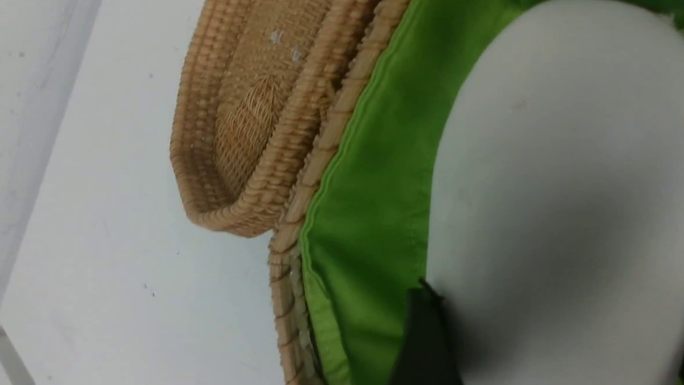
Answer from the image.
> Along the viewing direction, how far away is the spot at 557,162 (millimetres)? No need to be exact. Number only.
89
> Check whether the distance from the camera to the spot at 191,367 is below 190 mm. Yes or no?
No.
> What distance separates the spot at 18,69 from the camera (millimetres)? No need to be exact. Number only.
450
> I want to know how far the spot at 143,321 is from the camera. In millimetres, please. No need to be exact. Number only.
435
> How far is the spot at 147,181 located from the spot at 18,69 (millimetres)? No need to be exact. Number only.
151
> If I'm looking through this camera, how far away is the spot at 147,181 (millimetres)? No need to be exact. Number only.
427
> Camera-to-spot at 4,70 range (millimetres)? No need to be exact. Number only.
441
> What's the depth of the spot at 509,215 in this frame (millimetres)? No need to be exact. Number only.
92
